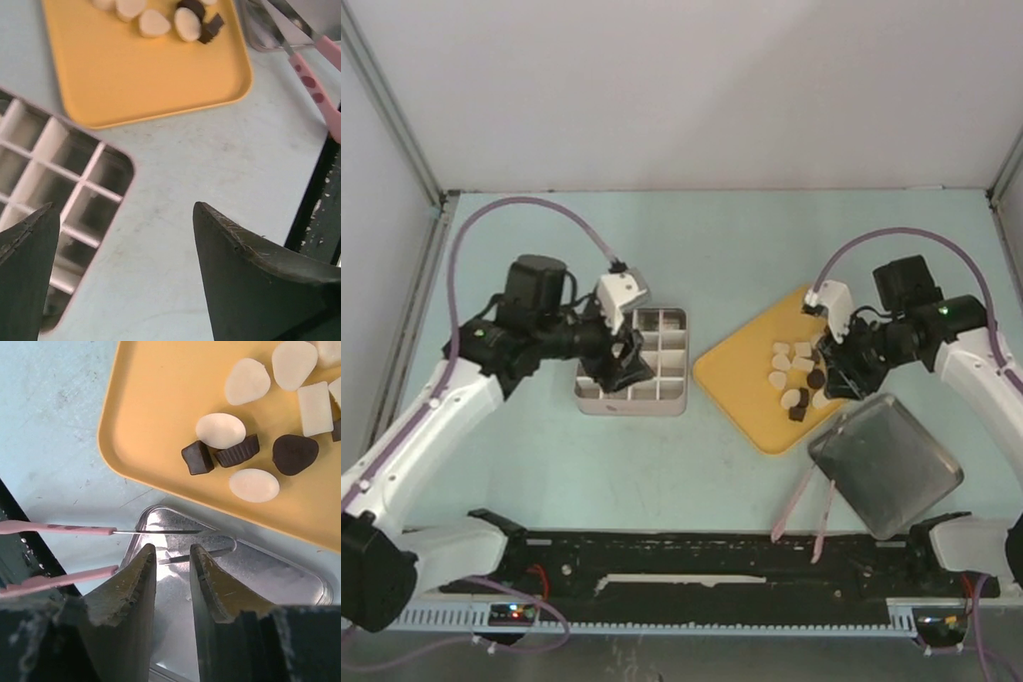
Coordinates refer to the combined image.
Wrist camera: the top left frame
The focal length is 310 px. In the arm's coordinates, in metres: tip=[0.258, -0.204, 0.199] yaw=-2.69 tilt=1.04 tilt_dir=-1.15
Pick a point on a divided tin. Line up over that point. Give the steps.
Divided tin: pixel (32, 174)
Where the gripper would land: (119, 212)
Gap right in the image ≈ -0.084 m
Gap up in the image ≈ 0.036 m
Image right, in the arm's axes = (cos(yaw), sin(yaw)) = (cos(-2.69), sin(-2.69)) = (-0.900, -0.436)
Image up, in the arm's axes = (-sin(yaw), cos(yaw)) = (0.436, -0.900)
Move = gap right × image right + gap up × image up = -0.084 × (-0.900, -0.436) + 0.036 × (0.436, -0.900) = (0.091, 0.004) m
New position = tip + move = (0.258, -0.204) + (0.091, 0.004) = (0.349, -0.200) m
Length of the move = √(0.091² + 0.004²) = 0.091 m
Already lined up (within 0.02 m)? 0.091 ≥ 0.02, so no
